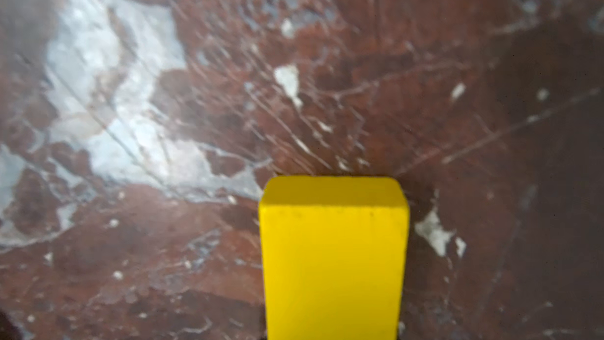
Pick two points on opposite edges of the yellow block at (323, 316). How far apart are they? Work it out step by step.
Actual size: about 2.9 cm
Opposite edges: (266, 316), (398, 316)
Apparent size = 398 - 266 = 132 px
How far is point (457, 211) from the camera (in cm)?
8.2
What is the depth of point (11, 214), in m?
0.081
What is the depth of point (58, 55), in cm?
6.9
